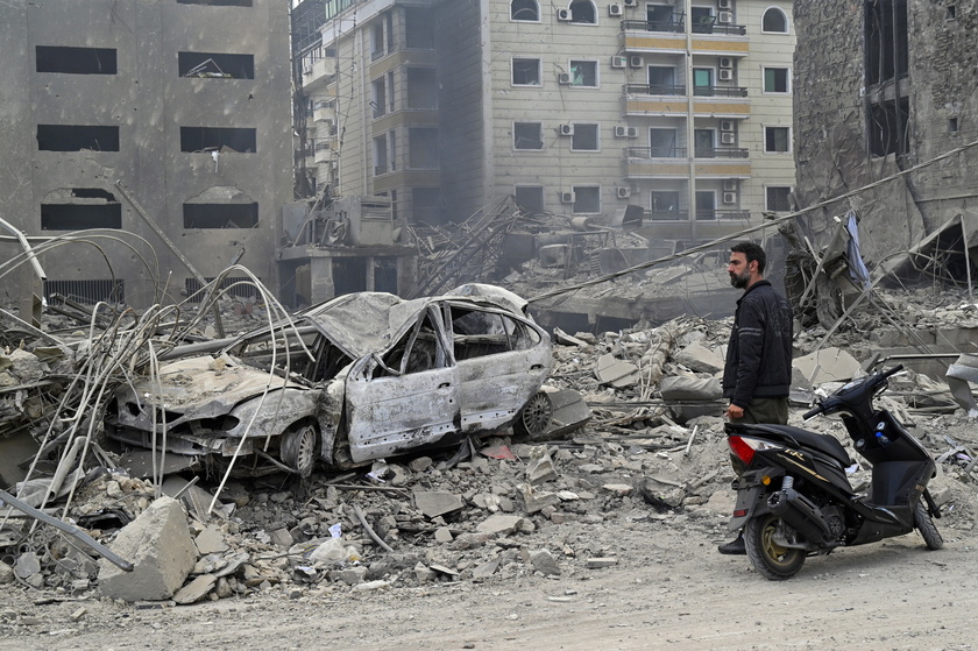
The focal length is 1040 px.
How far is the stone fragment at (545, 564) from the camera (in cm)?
690.2
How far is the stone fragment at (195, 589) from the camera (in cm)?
647.7
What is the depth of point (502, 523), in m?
8.234
